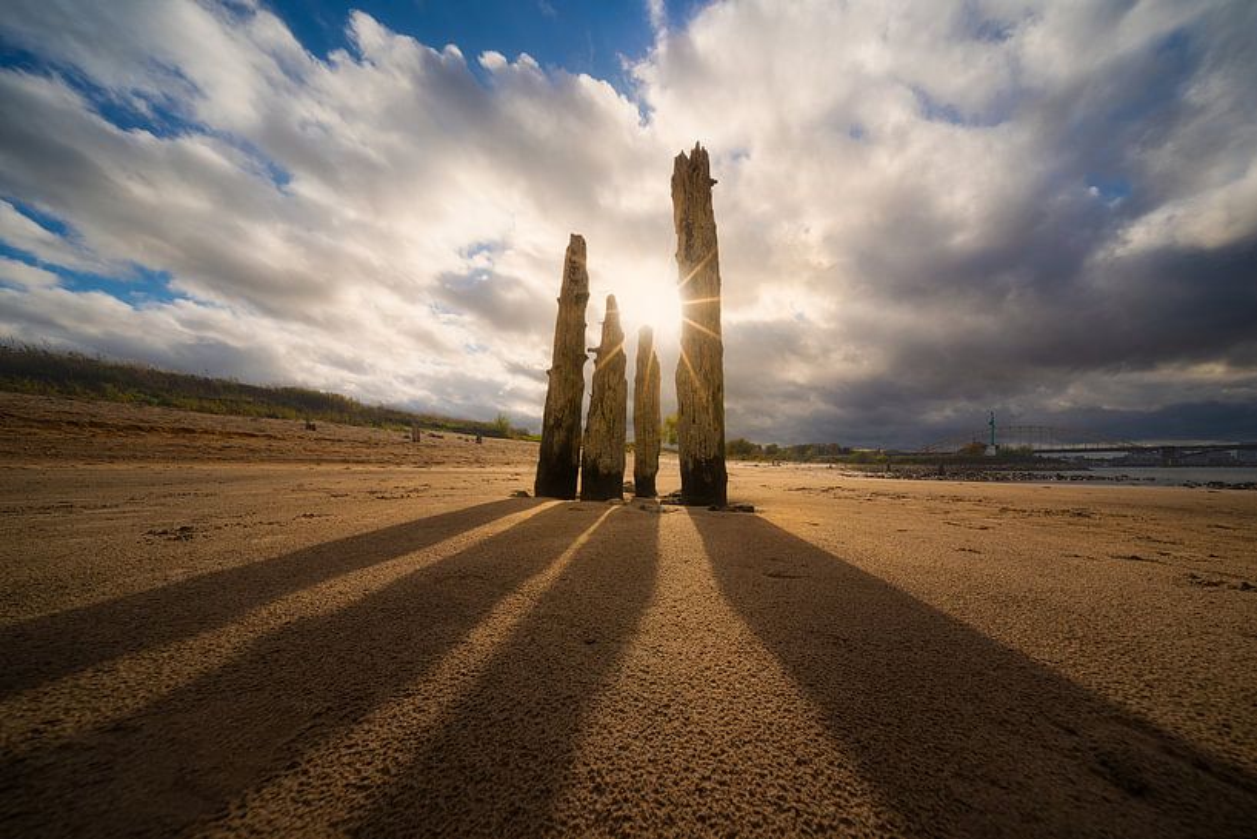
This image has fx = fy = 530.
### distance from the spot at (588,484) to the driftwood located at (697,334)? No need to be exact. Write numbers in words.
one hundred sixteen centimetres

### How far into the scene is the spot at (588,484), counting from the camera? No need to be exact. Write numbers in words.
three hundred thirty-eight centimetres

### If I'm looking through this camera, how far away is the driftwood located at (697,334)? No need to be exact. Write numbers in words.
two hundred ninety-nine centimetres

